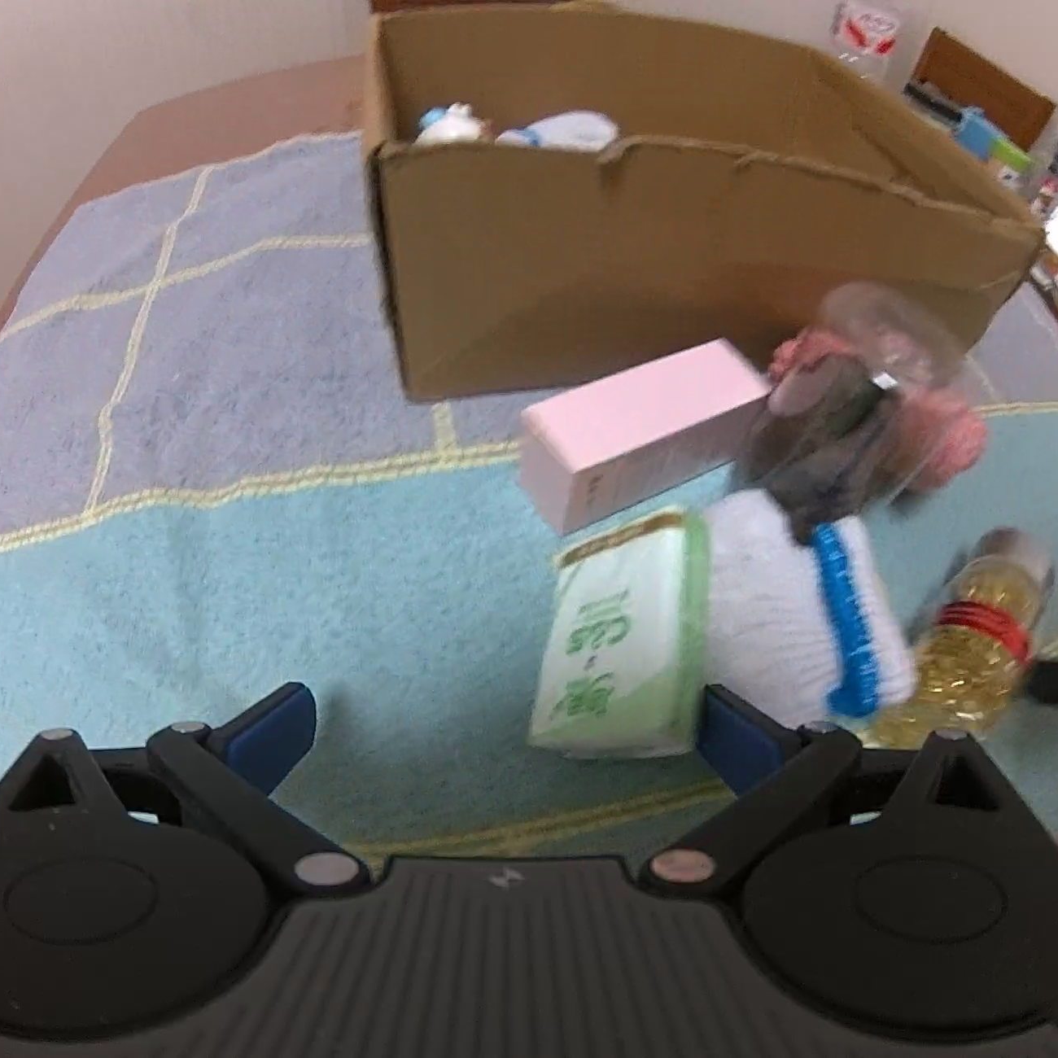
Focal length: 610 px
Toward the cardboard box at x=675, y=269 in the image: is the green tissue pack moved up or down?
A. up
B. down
A
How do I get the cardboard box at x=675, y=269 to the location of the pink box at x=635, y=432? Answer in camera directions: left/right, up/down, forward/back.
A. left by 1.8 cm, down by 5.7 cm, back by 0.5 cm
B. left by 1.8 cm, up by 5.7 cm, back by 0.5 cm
A
